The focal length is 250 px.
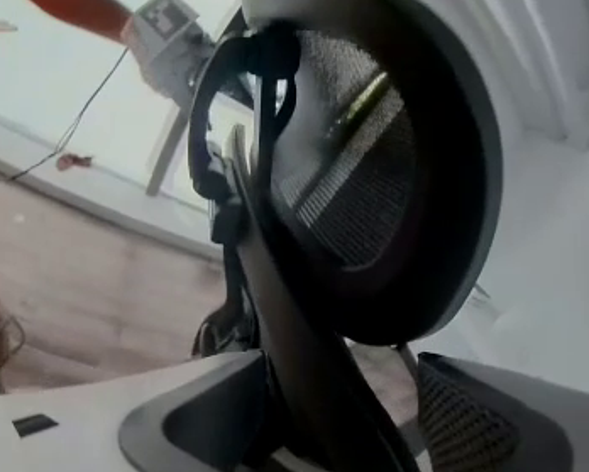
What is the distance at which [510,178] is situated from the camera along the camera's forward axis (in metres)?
1.466

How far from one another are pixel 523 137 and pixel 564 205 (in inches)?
27.12

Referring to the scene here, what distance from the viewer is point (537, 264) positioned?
3.802ft

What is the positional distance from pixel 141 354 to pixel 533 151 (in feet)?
8.692

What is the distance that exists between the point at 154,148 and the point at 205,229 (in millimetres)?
585

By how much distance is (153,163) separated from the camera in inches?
57.17

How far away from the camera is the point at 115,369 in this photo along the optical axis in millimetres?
825

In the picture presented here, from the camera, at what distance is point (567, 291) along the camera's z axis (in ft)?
3.131

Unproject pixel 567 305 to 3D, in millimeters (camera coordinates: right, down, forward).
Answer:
(1504, 429, 933)

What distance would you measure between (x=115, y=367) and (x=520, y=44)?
96.11 inches

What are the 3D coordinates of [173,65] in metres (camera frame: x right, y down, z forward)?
(-0.170, -0.224, 0.294)

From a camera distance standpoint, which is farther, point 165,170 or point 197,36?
point 165,170

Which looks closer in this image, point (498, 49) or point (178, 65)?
point (178, 65)

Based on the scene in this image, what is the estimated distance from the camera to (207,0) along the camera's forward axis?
1030 mm

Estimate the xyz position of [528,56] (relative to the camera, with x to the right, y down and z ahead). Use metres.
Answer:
(1.308, -1.034, 0.887)

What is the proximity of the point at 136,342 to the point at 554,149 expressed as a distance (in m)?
2.699

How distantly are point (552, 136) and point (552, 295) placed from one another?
46.93 inches

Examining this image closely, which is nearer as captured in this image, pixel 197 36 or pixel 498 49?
pixel 197 36

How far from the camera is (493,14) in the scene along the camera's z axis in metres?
0.815

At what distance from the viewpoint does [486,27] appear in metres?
0.945

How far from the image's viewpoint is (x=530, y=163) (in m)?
1.346
